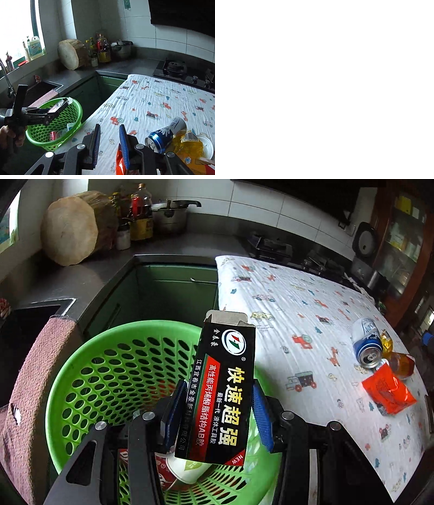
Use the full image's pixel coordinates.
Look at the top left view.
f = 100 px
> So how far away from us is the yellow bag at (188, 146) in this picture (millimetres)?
140 mm
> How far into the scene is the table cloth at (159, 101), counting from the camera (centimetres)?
38.8 cm
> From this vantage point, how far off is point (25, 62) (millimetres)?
760 mm
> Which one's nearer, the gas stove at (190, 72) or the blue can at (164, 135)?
the blue can
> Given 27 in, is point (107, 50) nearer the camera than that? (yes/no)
no
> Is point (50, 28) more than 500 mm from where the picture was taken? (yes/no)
yes
